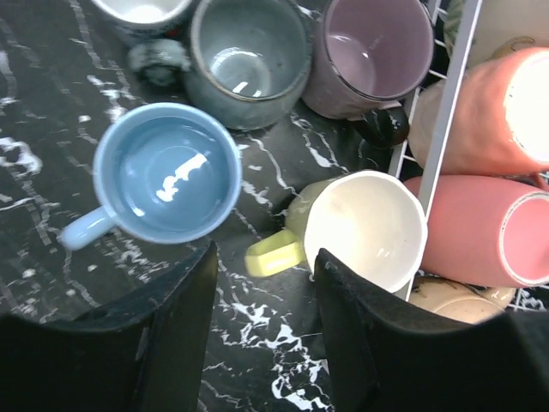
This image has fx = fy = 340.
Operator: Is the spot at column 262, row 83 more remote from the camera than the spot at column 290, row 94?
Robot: yes
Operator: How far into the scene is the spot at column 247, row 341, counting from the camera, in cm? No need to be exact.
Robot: 32cm
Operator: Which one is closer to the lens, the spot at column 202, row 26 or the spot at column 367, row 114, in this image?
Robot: the spot at column 202, row 26
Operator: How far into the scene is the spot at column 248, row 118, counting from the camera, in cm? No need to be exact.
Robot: 24cm
